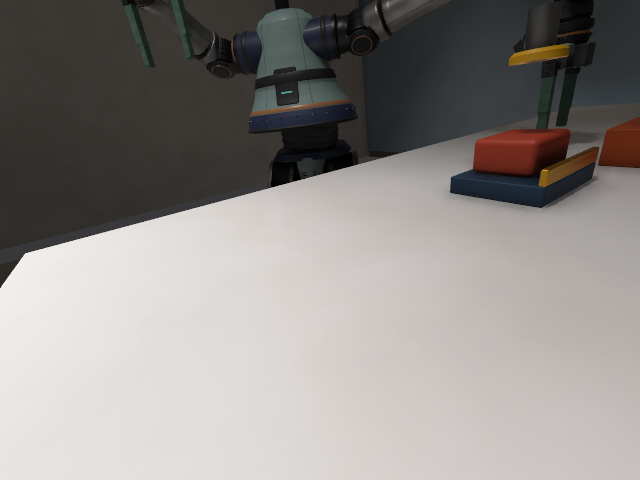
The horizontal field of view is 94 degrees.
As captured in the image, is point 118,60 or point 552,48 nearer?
point 552,48

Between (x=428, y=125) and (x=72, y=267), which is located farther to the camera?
(x=428, y=125)

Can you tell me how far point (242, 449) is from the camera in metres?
0.138

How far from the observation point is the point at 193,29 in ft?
2.791

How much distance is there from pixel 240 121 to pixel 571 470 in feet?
14.613

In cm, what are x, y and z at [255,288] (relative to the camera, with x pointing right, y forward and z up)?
(-5.8, 26.6, -4.3)

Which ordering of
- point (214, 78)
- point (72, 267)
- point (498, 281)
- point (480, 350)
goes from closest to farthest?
point (480, 350) < point (498, 281) < point (72, 267) < point (214, 78)

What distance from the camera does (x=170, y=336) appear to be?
22.0 cm

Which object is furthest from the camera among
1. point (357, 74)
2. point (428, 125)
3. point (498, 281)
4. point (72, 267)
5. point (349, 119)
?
point (357, 74)

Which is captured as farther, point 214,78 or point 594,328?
point 214,78

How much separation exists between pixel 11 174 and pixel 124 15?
1.994 m

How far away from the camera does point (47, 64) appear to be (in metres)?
2.907

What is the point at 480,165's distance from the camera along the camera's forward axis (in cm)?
41.5

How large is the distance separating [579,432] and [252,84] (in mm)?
4571

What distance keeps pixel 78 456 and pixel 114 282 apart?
20.3 centimetres

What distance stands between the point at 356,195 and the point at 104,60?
3954 millimetres

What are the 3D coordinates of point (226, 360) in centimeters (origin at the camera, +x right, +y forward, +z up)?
(-6.0, 19.1, -7.7)

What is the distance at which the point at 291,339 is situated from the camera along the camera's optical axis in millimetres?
201

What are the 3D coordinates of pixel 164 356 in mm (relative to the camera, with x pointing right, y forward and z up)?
(-105, 201, -79)

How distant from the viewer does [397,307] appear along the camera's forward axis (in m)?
0.217

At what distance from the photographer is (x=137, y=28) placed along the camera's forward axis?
0.556m

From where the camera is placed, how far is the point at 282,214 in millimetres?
450

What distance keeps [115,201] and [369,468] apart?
4.213 meters
